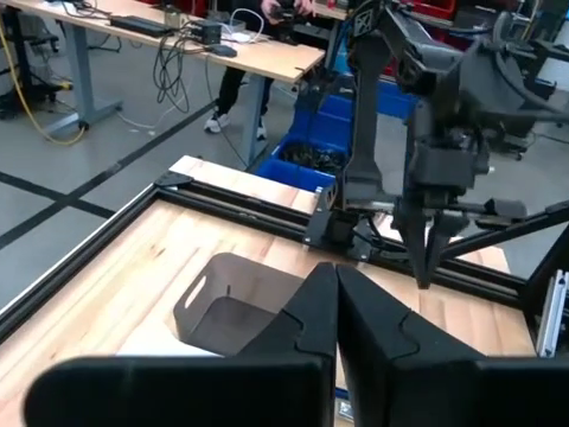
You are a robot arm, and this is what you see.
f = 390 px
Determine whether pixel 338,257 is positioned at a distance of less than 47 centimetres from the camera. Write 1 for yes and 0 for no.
0
